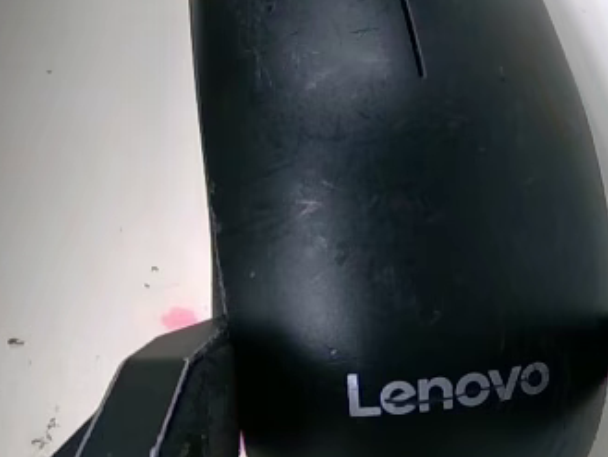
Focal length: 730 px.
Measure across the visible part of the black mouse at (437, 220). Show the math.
True size ≈ 6.2 cm
Edges: (213, 241), (604, 205)
Size in the image = √((604 − 213)² + (241 − 205)²) = 393 px
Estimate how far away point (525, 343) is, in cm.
9.6
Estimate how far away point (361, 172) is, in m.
0.100
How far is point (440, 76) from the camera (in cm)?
10.6
